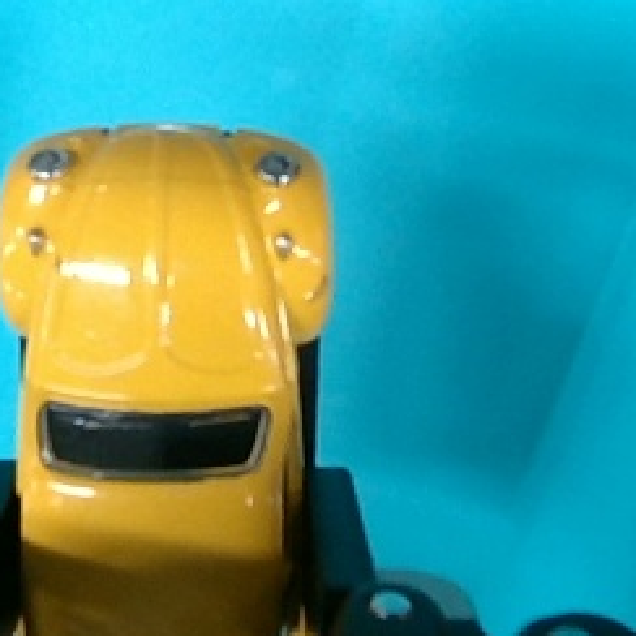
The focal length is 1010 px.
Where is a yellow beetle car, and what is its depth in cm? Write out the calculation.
Position in the image: (162, 248)
Opposite edges: (19, 454), (303, 454)
Size in the image = 303 - 19 = 284 px
Actual size: about 3.8 cm
Depth = focal length * actual size / size in the image = 1010 * 3.8 / 284 = 13.5 cm
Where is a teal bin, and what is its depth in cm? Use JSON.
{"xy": [603, 14], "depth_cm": 27.8}
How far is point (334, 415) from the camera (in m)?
0.32
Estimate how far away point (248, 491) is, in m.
0.13
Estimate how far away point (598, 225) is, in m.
0.29
